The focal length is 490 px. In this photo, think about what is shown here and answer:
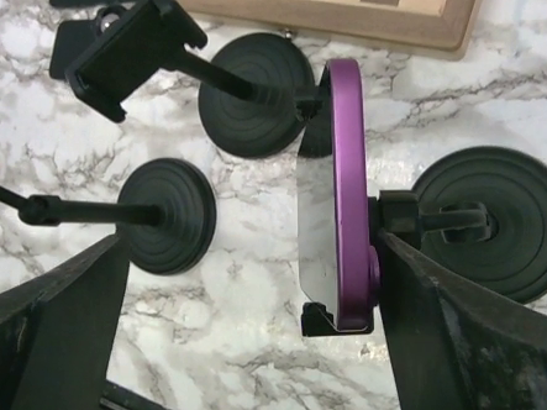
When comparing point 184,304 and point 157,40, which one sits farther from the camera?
point 184,304

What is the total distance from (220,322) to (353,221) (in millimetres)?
328

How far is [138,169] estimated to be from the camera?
18.63 inches

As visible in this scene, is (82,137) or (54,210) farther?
(82,137)

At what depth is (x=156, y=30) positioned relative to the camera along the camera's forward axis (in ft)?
0.841

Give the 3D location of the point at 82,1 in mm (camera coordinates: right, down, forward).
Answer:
(-218, -232, 537)

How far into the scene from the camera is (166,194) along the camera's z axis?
453 mm

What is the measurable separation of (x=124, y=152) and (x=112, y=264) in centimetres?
39.0

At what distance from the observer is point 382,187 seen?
0.376m

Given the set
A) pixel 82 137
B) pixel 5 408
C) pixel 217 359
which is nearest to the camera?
pixel 5 408

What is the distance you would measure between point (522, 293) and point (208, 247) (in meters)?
0.257

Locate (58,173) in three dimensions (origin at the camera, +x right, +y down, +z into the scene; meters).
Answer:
(-0.244, -0.036, 0.545)

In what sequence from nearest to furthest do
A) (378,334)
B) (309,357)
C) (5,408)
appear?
(5,408) → (378,334) → (309,357)

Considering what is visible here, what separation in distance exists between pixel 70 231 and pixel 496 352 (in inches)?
20.69

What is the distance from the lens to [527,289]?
1.042 feet

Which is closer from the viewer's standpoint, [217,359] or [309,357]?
[309,357]

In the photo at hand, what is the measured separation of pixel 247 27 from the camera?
436mm

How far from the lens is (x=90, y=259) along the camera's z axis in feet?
0.396

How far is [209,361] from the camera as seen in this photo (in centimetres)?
44.0

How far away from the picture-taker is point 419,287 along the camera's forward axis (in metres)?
0.104

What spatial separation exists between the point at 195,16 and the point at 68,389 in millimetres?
421

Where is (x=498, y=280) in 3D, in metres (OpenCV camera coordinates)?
(0.151, 0.051, 0.327)

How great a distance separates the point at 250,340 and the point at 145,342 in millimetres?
118
